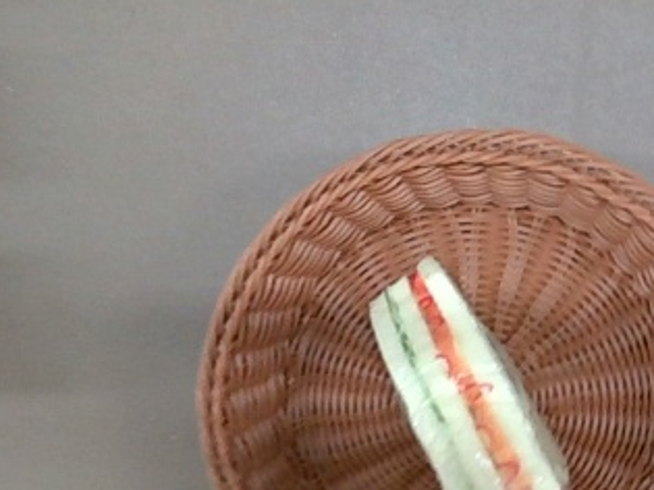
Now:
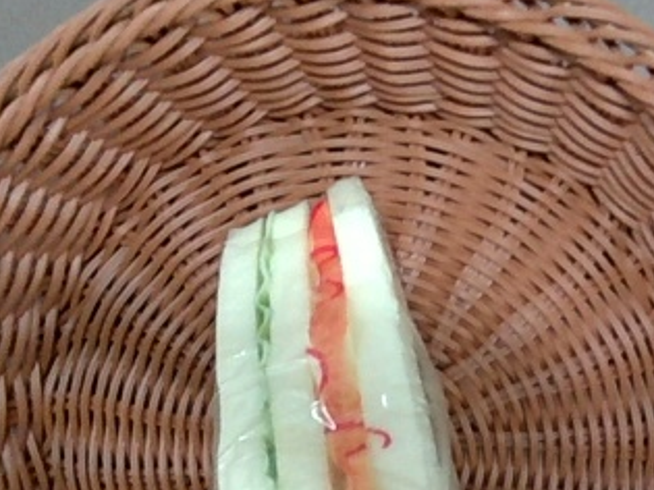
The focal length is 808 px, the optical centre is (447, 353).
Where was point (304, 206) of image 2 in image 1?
[405, 278]
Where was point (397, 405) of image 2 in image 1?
[490, 369]
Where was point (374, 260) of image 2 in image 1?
[455, 299]
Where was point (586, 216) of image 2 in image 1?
[559, 233]
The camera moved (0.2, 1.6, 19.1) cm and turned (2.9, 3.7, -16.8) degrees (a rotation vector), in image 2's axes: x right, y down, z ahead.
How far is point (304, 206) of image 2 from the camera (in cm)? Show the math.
Match in image 1: (405, 278)
Lens distortion: small
With the camera's turn undone = (405, 278) rotated by (-2.9, -3.7, 16.8) degrees = (371, 302)
Shift in y = 302 - 206 = 96 px
Pixels from centre = 302 - 353 = -51 px
Depth = (focal length × move down - pixels from centre × move ahead) / shift = (808 × 1.6 - (-51) × 19.1) / 96 = (1292.8 - (-974.1)) / 96 = 2266.9 / 96 = 23.6 cm
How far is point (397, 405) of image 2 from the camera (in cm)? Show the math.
Match in image 1: (490, 369)
Lens distortion: small
With the camera's turn undone = (490, 369) rotated by (-2.9, -3.7, 16.8) degrees = (426, 414)
Shift in x = 426 - 397 = 29 px
Pixels from centre = 426 - 447 = -21 px
Depth = (focal length × move right - pixels from centre × move ahead) / shift = (808 × 0.2 - (-21) × 19.1) / 29 = (161.6 - (-401.1)) / 29 = 562.7 / 29 = 19.4 cm
